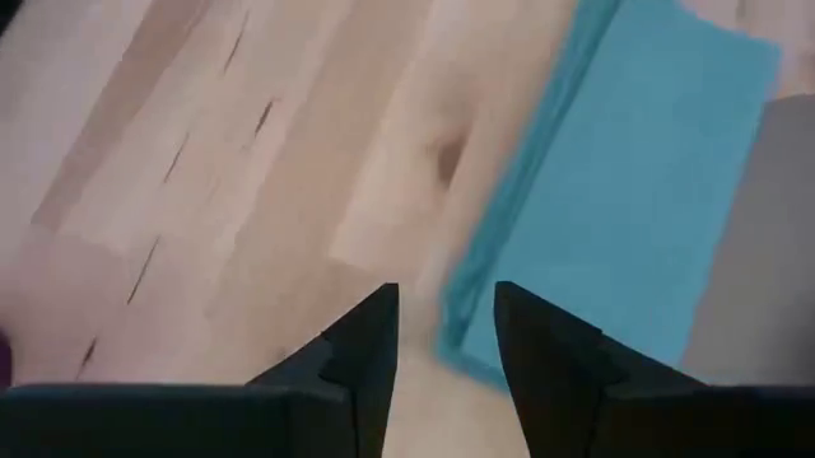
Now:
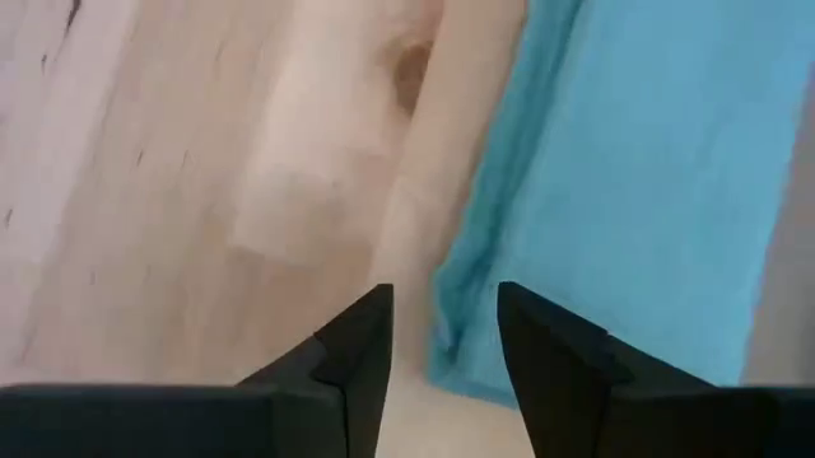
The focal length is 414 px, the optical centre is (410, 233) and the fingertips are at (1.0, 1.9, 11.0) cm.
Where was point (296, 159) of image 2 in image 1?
[372, 210]
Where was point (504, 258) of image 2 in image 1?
[499, 265]
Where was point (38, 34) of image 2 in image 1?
[242, 135]
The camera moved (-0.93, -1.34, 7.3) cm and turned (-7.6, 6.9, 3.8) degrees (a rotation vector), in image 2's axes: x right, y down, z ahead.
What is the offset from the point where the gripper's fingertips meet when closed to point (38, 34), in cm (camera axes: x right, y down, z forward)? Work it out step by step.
Match in image 1: (242, 135)
Lens distortion: small
With the camera's turn undone = (242, 135) rotated by (7.6, -6.9, -3.8) degrees = (163, 81)
Disparity in x = 163 - 38 = 125 px
Pixels from centre = 163 - 410 = -247 px
Depth = (focal length * move right - pixels from centre * move ahead) / disparity = (414 * (-0.93) - (-247) * 7.3) / 125 = (-385.02 - (-1803.1)) / 125 = 1418.08 / 125 = 11.3 cm
Right of the camera ≈ -10.3 cm
Down from the camera ≈ -5.5 cm
From the fingertips = (right, down, depth) - fingertips = (-10.3, -5.5, 11.3) - (1.0, 1.9, 11.0) = (-11.3, -7.4, 0.3) cm
Between the fingers? no
